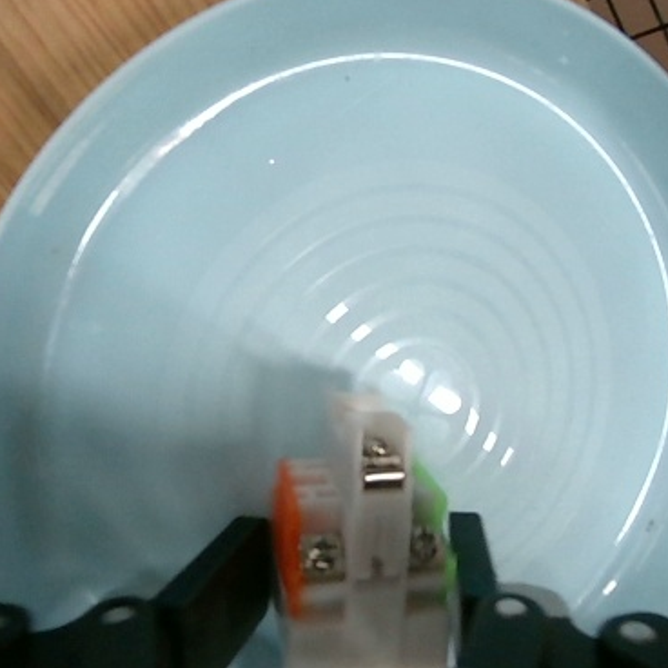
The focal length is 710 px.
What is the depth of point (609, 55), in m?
0.151
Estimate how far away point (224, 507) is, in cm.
14.7
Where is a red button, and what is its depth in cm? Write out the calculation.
Pixel: (289, 534)
Edges: (284, 460), (289, 614)
Size in pixels = √((289 − 284)² + (614 − 460)²) = 154 px
Real size ≈ 2.9 cm
Depth = focal length × real size ÷ size in pixels = 710 × 2.9 ÷ 154 = 13.4 cm
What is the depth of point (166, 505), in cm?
14.4
